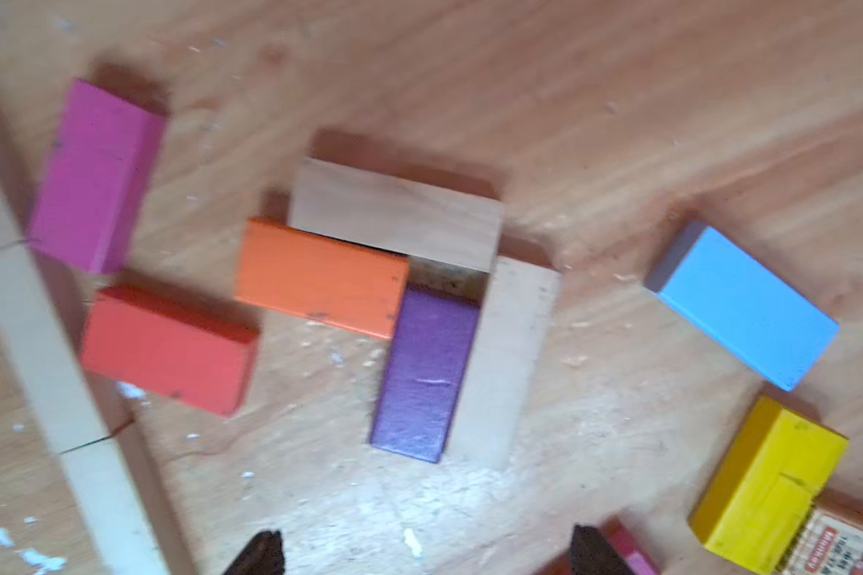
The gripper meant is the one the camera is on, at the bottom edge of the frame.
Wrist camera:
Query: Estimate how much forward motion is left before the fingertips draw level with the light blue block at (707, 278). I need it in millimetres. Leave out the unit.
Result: 95
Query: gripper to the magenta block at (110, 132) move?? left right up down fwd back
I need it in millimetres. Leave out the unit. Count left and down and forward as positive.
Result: 115, -54, 114
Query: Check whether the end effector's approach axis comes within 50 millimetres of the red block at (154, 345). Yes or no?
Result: no
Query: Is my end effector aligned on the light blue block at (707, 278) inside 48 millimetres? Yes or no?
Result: no
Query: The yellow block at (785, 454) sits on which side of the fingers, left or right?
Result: right
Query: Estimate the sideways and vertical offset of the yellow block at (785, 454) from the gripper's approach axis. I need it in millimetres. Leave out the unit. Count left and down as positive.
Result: -133, 49
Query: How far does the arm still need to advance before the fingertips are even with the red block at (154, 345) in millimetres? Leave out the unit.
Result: 92
